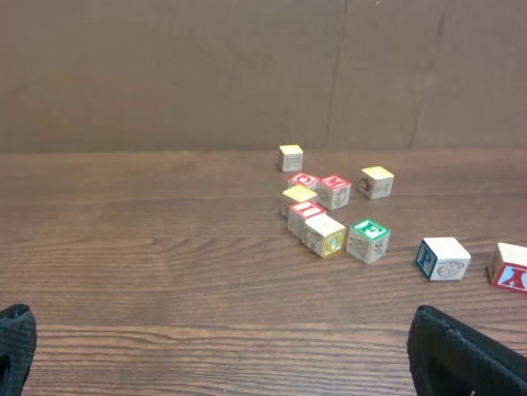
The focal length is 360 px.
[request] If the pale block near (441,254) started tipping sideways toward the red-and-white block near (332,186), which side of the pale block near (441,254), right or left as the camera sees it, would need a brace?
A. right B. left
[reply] B
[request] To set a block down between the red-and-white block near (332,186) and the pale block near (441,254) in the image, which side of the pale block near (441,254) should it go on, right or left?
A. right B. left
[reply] B
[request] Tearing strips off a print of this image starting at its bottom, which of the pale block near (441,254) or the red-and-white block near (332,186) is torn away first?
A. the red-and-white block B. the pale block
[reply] B
